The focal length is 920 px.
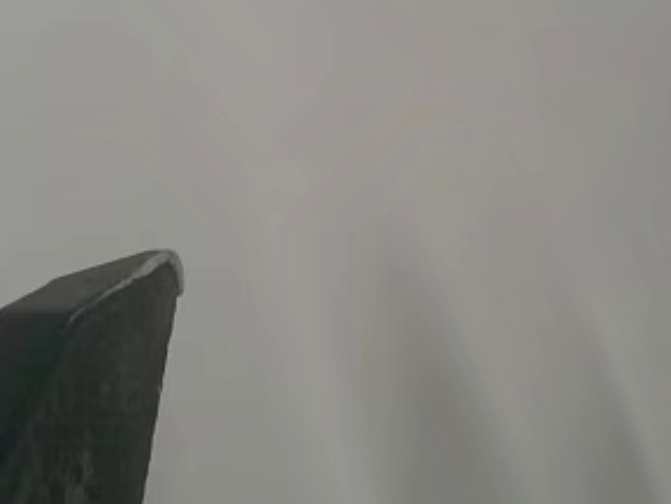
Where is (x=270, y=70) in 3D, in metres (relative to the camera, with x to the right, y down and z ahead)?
(-0.013, -0.037, 0.189)

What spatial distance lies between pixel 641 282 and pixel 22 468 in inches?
4.58

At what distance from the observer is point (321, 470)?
161 millimetres

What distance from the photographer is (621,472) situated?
0.482ft

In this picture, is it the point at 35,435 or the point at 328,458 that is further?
the point at 328,458

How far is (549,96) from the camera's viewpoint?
168 millimetres

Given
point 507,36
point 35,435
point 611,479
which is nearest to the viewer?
point 35,435

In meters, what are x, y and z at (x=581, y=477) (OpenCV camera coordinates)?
(0.040, 0.037, 0.149)

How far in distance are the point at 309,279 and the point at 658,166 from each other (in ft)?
0.22

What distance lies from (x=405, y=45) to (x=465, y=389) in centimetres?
6.9

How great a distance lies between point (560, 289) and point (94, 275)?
9.1cm

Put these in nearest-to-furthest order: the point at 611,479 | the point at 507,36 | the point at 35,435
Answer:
the point at 35,435
the point at 611,479
the point at 507,36

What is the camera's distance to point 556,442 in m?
0.15

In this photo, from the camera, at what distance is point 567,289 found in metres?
0.16

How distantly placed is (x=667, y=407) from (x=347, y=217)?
0.219ft

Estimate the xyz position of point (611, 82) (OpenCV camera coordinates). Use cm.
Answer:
(5.2, -3.2, 16.5)

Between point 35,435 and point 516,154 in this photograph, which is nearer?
point 35,435

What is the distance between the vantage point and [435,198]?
0.17 meters

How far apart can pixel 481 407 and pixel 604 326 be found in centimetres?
2.5

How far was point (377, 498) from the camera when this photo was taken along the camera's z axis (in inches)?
6.19

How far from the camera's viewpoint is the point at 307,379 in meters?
0.17

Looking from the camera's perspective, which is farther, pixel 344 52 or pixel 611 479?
pixel 344 52

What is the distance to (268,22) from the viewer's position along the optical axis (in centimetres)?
19.3
